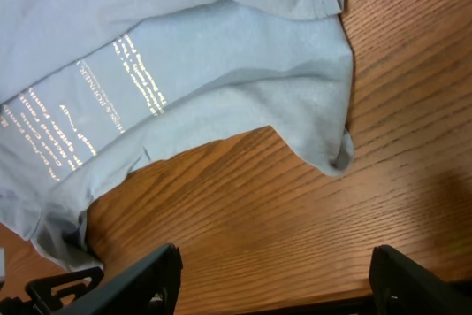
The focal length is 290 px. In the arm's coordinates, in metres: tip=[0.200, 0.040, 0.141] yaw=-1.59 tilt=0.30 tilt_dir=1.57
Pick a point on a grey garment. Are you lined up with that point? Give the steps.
Grey garment: pixel (221, 70)
Where the gripper would land: (330, 127)
Error right in the picture ~ -0.096 m
Error up in the picture ~ 0.034 m
Picture right, in the arm's axes = (cos(yaw), sin(yaw)) = (cos(-1.59), sin(-1.59)) = (-0.019, -1.000)
Picture up, in the arm's axes = (-sin(yaw), cos(yaw)) = (1.000, -0.019)
Move = error right * picture right + error up * picture up = -0.096 * (-0.019, -1.000) + 0.034 * (1.000, -0.019) = (0.036, 0.095) m
New position = tip + move = (0.200, 0.040) + (0.036, 0.095) = (0.236, 0.135) m
Length of the move = sqrt(0.036**2 + 0.095**2) = 0.102 m
Lined up (within 0.02 m)? 0.102 >= 0.02, so no
